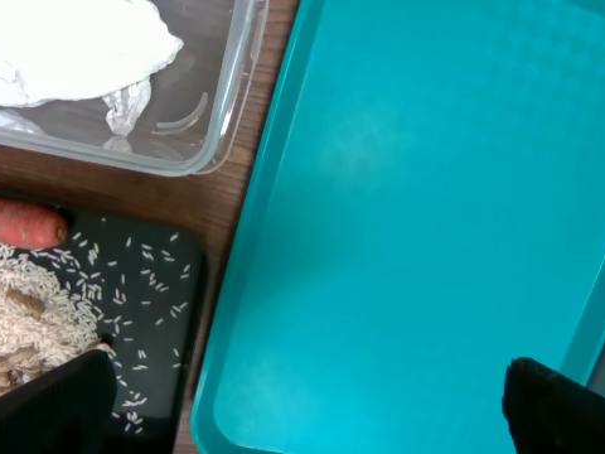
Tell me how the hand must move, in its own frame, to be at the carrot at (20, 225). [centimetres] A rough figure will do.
left: 17, down: 3 and forward: 15
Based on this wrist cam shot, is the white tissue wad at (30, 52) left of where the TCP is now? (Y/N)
Y
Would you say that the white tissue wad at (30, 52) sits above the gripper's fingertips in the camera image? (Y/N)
Y
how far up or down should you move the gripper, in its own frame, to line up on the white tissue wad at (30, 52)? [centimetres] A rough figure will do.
up: 6
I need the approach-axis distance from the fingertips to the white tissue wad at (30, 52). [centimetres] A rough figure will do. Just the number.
17
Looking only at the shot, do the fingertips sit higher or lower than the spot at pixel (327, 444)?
higher
